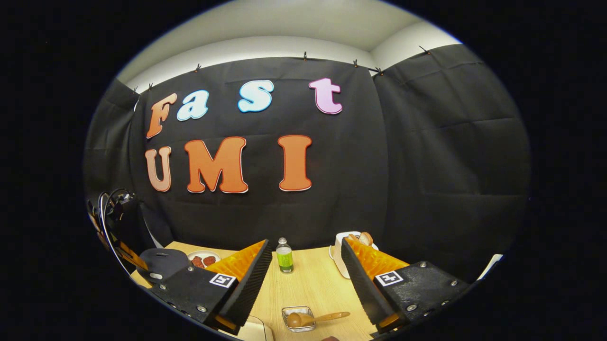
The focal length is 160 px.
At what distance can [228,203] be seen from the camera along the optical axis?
2.354 ft

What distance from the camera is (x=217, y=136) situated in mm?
686

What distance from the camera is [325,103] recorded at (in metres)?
0.78

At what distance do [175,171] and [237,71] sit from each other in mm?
789

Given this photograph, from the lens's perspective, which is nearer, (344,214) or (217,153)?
(217,153)

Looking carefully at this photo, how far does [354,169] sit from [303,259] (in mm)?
609

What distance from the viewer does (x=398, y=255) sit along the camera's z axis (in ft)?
2.22

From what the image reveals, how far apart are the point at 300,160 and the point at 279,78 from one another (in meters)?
0.58

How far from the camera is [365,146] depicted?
83.2cm

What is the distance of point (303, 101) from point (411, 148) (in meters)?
0.67

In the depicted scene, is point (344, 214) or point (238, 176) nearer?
point (238, 176)

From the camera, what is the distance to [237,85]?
68.4cm

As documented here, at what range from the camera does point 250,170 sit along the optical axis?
728 millimetres

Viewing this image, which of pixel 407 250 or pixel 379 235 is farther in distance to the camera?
pixel 379 235

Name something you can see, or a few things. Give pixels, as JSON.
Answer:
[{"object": "holder", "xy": [298, 318]}, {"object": "cooker", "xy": [159, 263]}]

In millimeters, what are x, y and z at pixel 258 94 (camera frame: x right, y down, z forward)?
(-259, -507, 715)

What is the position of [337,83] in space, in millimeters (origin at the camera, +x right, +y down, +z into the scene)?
(205, -656, 795)

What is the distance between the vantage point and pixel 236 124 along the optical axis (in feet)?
2.30
